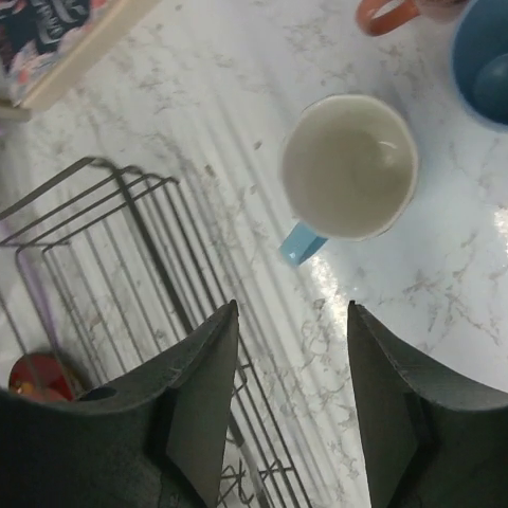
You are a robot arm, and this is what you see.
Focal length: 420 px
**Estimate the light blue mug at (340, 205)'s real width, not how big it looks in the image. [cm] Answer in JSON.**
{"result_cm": 7.8}

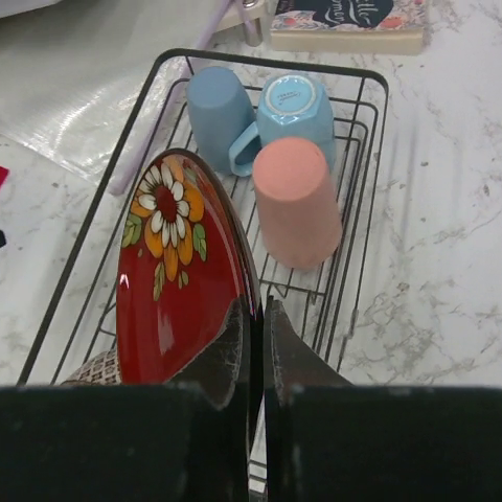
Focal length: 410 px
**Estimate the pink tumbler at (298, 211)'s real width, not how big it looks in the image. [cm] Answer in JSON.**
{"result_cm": 6.7}

